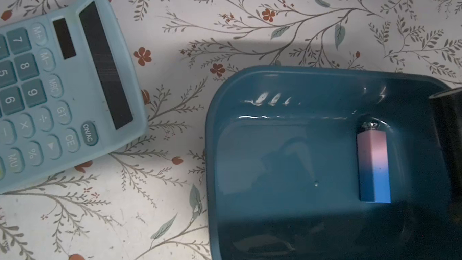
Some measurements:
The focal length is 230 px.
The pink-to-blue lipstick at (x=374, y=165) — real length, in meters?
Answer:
~0.078m
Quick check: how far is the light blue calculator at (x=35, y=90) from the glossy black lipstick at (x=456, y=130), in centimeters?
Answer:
~29.3cm
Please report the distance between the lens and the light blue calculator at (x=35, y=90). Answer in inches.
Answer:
~6.9in
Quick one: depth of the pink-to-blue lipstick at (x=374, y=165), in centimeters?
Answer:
~22.3cm
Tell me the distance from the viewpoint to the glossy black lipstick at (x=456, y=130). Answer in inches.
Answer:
~5.5in
